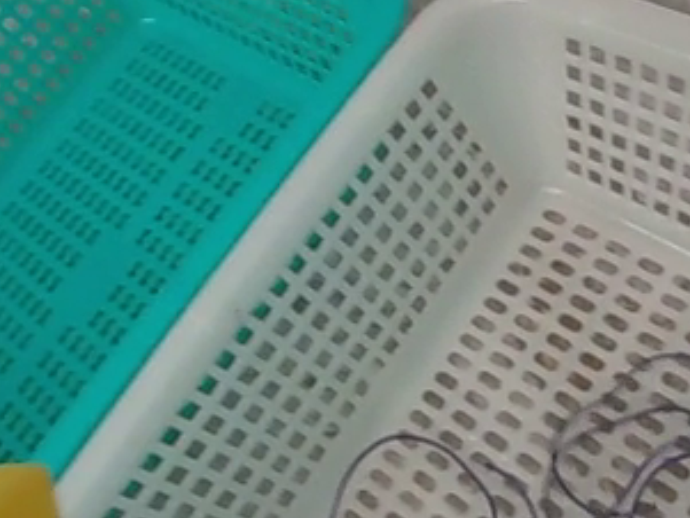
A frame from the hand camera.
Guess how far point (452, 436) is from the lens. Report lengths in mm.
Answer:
Its depth is about 370 millimetres.
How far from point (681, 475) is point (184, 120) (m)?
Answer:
About 0.307 metres, straight-line.
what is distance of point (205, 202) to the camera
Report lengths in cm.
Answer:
It's about 46.5 centimetres away.
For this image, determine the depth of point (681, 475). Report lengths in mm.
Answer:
Depth: 333 millimetres.
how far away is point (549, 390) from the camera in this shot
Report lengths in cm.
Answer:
I'd say 36.0 centimetres.
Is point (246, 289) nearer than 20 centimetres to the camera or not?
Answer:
nope
